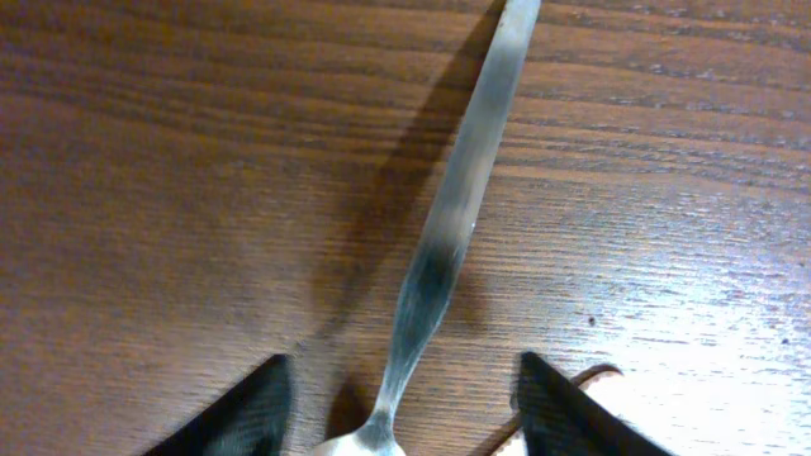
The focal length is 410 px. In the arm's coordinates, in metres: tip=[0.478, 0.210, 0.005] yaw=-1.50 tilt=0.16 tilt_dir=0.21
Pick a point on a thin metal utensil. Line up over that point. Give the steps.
Thin metal utensil: at (432, 276)
Where the gripper would land: (404, 348)
Error right in the picture ≈ 0.007 m
Error up in the picture ≈ 0.019 m
Picture right, in the arm's axes = (cos(yaw), sin(yaw)) = (cos(-1.50), sin(-1.50)) = (0.071, -0.997)
Picture up, in the arm's axes = (-sin(yaw), cos(yaw)) = (0.997, 0.071)
Move = error right * picture right + error up * picture up = 0.007 * (0.071, -0.997) + 0.019 * (0.997, 0.071) = (0.019, -0.006) m
New position = tip + move = (0.478, 0.210) + (0.019, -0.006) = (0.497, 0.204) m
Length of the move = sqrt(0.019^2 + (-0.006)^2) = 0.01992 m
Lined up already (within 0.02 m)? 0.01992 < 0.02, so yes
